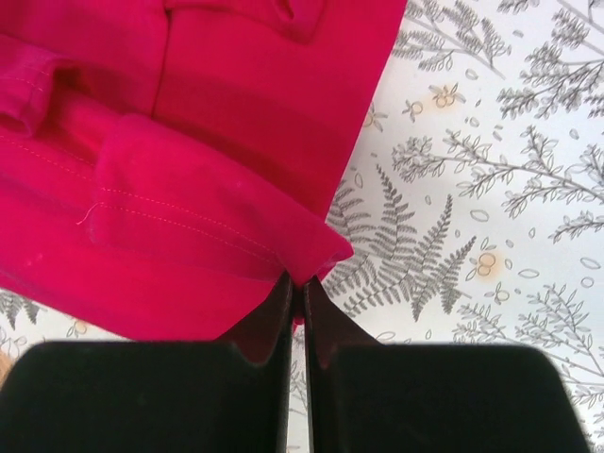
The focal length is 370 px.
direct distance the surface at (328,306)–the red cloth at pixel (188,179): 7.5 cm.
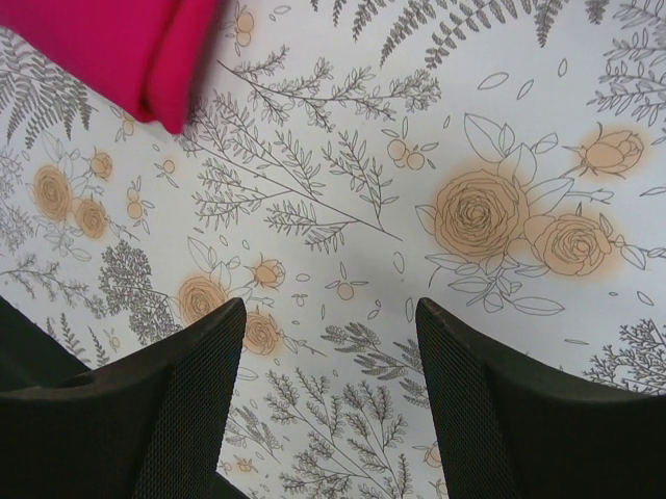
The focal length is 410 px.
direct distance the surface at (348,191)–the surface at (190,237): 10.6 cm.
